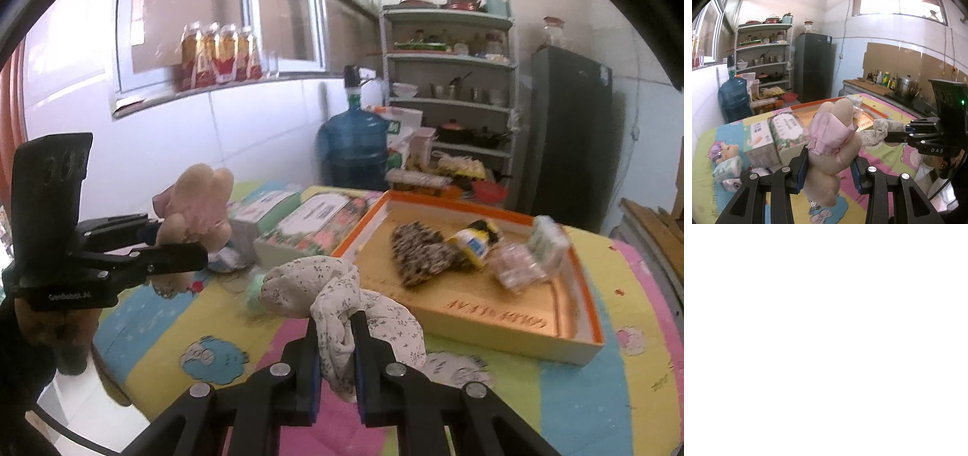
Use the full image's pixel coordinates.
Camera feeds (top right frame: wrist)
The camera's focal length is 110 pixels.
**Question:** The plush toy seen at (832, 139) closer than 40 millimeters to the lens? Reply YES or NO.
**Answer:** NO

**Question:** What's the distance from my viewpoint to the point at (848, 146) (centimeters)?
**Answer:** 9.1 centimeters

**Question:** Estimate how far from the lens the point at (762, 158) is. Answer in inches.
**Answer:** 7.0 inches

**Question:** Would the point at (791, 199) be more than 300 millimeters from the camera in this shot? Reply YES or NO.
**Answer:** NO

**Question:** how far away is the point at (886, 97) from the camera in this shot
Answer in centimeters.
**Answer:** 101.5 centimeters

